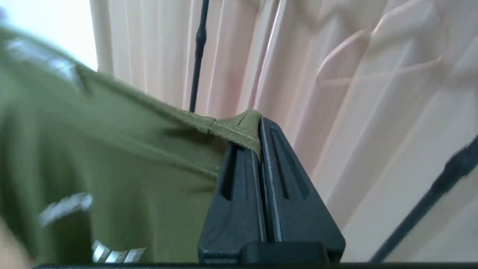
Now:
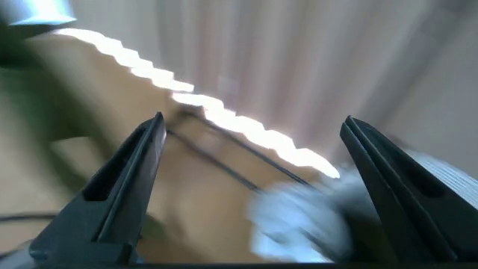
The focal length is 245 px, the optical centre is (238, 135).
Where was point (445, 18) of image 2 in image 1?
[449, 159]
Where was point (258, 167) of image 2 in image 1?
out of view
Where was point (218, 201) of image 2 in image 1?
out of view
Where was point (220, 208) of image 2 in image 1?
out of view
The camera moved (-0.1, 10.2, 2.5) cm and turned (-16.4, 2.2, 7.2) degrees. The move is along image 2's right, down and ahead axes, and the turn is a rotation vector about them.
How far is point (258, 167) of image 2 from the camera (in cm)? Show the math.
Match in image 1: out of view, so can't triangulate
Estimated depth ≈ 103.5 cm
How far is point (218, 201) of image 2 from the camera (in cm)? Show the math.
Match in image 1: out of view, so can't triangulate
Estimated depth ≈ 92.8 cm
